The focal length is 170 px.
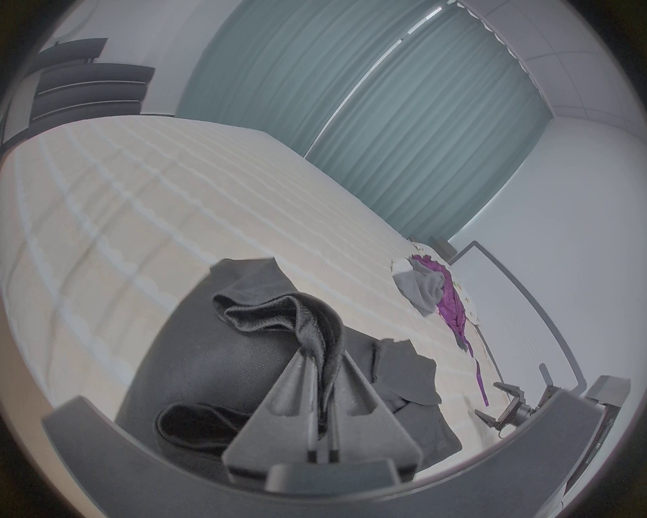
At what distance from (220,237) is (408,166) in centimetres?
165.6

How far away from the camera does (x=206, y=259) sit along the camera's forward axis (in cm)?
19.2

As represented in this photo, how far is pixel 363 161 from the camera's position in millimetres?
1403

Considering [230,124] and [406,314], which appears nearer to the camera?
[406,314]

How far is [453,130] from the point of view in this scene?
108.3 centimetres

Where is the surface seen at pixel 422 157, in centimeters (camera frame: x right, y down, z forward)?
(88.0, -90.0, 129.0)

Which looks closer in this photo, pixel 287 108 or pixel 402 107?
pixel 402 107

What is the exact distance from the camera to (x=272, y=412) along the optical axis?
0.154 ft

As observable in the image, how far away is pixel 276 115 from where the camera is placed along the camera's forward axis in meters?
1.261

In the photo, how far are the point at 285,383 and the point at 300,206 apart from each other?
45.8cm

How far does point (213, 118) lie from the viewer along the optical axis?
1274 mm

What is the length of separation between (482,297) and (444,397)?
1.141 meters

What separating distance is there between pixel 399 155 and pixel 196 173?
61.87 inches

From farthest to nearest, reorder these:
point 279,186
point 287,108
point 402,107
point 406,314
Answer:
point 287,108 → point 402,107 → point 279,186 → point 406,314

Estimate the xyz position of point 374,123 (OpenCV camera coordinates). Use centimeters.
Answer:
(43.2, -114.5, 121.3)

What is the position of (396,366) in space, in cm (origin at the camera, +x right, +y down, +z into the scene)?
(11.7, 17.2, 24.2)

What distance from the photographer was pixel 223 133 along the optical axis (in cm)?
56.5

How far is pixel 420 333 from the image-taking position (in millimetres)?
396

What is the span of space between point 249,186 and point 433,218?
5.888 ft

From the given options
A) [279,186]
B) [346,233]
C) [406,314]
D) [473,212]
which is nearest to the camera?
[406,314]

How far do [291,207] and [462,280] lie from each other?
149.6 cm

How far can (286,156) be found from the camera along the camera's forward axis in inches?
33.83

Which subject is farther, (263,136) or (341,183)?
(341,183)
